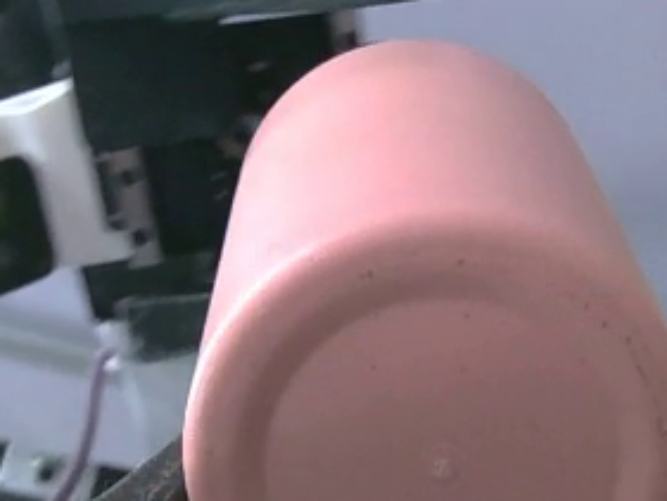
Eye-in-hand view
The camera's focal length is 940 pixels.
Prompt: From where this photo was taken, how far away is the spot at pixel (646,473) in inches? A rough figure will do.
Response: 4 in

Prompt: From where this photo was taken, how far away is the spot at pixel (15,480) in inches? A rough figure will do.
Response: 51 in

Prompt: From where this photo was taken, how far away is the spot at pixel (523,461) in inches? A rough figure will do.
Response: 4 in

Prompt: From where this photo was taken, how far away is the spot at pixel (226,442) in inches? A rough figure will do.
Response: 4 in

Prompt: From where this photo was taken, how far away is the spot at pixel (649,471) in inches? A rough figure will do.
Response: 4 in

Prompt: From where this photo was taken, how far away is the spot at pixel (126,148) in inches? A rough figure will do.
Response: 12 in

